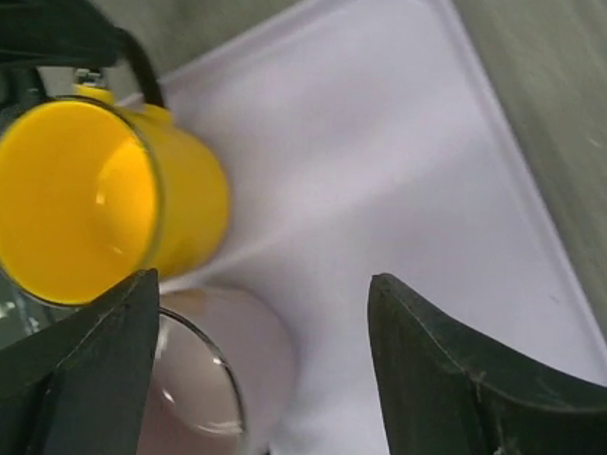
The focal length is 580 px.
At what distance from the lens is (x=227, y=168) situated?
30.3cm

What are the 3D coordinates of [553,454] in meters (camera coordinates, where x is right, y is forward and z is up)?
(0.023, 0.055, -0.021)

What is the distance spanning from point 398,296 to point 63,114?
18.0 cm

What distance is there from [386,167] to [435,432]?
7.94 inches

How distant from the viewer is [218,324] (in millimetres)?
236

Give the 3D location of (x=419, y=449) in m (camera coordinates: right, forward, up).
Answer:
(0.020, 0.101, -0.038)

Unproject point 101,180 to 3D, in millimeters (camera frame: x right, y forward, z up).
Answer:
(-108, 301, 25)

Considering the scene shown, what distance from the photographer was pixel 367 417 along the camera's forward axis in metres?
0.290

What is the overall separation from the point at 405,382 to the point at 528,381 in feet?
0.112

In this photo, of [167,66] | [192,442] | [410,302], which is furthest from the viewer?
[167,66]

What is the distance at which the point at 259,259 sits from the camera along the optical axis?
0.987 feet

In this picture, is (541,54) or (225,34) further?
(225,34)

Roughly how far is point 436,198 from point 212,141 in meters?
0.119

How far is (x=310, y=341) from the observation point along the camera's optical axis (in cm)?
29.5

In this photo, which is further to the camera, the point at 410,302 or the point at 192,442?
the point at 192,442

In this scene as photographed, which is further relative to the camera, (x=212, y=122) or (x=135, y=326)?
(x=212, y=122)

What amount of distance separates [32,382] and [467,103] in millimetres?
240

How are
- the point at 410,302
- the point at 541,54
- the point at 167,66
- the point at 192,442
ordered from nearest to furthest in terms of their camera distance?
the point at 410,302, the point at 541,54, the point at 192,442, the point at 167,66

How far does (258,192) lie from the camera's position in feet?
0.983

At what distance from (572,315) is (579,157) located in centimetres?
7.1

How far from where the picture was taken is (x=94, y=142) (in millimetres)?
275

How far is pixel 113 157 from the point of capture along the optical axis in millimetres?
295

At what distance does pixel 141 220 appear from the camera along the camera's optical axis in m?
0.298
